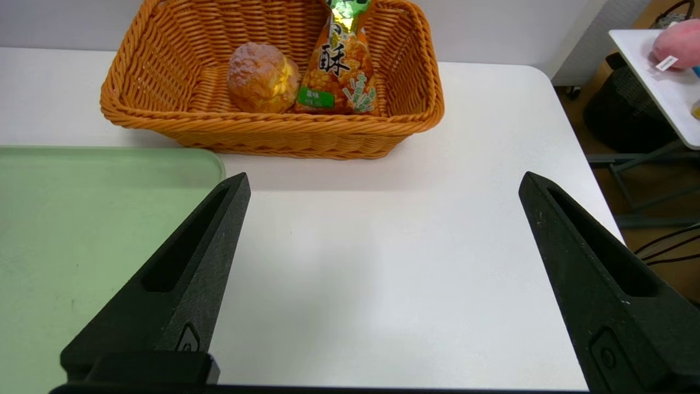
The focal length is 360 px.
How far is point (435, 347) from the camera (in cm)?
29.2
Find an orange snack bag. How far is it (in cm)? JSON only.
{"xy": [342, 71], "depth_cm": 34.2}
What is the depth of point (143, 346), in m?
0.061
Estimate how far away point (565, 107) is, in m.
1.571
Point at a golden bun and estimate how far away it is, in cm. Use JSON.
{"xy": [262, 76], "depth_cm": 35.1}
